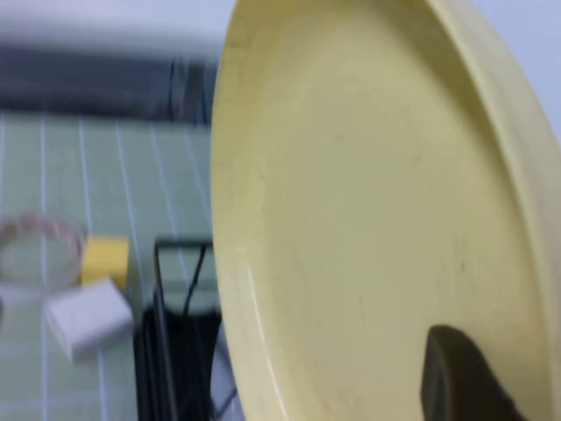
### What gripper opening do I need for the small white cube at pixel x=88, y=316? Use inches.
It's about 2.3 in across.

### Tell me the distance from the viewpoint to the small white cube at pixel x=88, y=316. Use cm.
It's 40.6 cm away.

